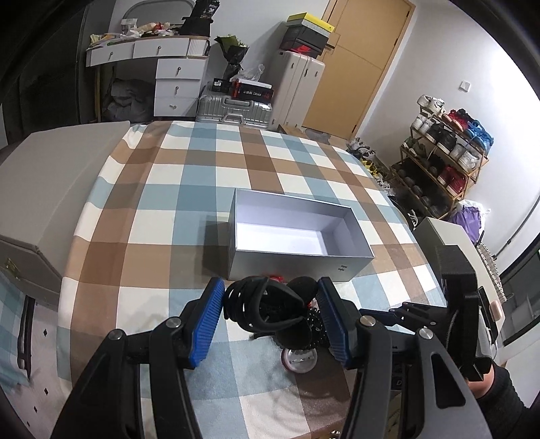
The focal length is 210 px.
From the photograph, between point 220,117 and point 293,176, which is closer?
point 293,176

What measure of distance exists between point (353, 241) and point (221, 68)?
180.9cm

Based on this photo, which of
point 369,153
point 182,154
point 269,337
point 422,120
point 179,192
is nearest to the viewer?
point 269,337

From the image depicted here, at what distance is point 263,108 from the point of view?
114.1 cm

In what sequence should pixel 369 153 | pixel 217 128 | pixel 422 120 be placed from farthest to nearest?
pixel 369 153 → pixel 422 120 → pixel 217 128

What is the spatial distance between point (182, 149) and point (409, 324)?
1.636ft

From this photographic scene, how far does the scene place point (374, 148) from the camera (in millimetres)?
1966

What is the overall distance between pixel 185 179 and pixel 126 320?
0.251 meters

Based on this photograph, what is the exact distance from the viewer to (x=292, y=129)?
140.8 cm

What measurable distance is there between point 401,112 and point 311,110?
3.127 feet

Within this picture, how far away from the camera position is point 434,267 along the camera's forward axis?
0.398 metres

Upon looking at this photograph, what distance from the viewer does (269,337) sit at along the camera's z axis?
0.211 meters

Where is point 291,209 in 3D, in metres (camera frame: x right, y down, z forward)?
(0.031, -0.031, 0.302)

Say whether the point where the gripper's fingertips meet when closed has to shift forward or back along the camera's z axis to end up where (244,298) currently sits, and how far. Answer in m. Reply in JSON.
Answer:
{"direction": "back", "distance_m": 0.030}

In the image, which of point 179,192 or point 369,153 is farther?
point 369,153

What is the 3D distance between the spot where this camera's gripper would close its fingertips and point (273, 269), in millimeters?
103

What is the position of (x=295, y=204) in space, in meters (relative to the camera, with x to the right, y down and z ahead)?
(0.037, -0.038, 0.297)

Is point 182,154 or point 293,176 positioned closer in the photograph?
point 182,154

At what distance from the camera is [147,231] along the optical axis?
24.9cm

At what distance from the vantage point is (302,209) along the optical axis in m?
0.305

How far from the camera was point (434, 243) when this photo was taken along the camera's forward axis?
416 mm

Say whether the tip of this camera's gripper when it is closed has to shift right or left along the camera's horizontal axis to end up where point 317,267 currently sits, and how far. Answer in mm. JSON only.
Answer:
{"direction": "right", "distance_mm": 57}

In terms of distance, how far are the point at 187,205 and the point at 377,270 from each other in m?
0.335

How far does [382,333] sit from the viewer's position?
0.066 m

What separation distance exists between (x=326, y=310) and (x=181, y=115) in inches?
63.45

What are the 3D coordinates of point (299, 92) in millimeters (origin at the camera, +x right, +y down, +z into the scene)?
(208, -1003, 1256)

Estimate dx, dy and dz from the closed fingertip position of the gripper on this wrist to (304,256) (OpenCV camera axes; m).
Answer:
(0.037, -0.007, 0.093)
